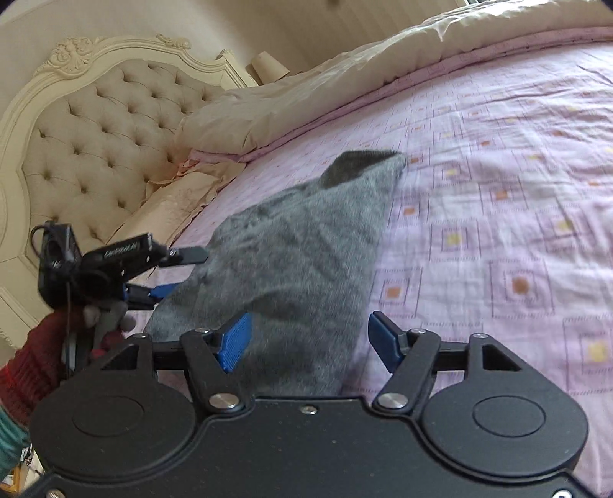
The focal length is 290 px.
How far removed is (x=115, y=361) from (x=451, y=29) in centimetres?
70.9

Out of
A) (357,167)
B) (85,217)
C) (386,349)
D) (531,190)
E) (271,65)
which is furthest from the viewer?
(271,65)

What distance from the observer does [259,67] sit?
5.231ft

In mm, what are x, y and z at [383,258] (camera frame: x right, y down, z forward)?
(53, 5, 200)

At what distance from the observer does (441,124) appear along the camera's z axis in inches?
11.68

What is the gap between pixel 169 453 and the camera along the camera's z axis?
0.037m

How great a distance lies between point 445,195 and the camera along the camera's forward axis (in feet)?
0.689

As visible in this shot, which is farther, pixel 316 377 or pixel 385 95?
pixel 385 95

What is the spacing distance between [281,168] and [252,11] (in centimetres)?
213.4

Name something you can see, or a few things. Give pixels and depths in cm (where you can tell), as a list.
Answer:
- tufted headboard (96, 126): 81.5 cm
- sweater (303, 245)

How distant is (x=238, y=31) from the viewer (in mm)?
1547

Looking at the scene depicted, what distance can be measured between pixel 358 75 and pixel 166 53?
1186 millimetres

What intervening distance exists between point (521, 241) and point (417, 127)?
242 mm

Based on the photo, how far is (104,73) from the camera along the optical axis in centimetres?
83.0

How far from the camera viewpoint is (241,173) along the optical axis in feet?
2.603

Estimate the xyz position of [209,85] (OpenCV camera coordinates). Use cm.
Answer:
(-53.5, -87.7, 127.1)

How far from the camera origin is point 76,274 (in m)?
0.166

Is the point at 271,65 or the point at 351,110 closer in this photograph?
the point at 351,110
